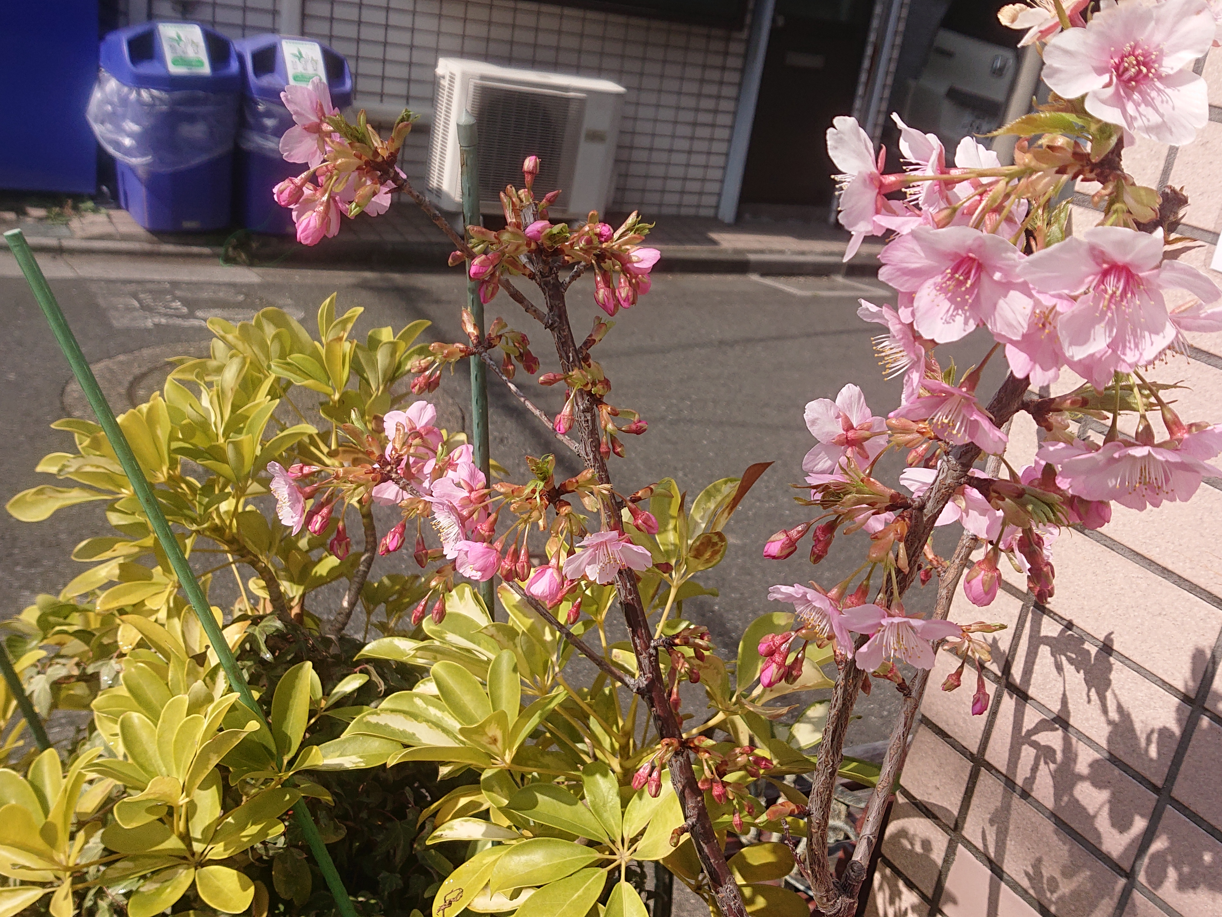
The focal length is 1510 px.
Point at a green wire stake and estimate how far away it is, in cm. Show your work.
Pixel: (473, 302)
Endpoints: (468, 111), (488, 611)
Size in the image = sqrt((488 - 468)**2 + (611 - 111)**2) = 500 px
Real size ~ 49.9 cm
Distance = focal length * real size / size in the image = 1510 * 49.9 / 500 = 150.7 cm
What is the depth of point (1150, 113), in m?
0.937
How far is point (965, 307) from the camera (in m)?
0.965
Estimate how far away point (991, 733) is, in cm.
157.8
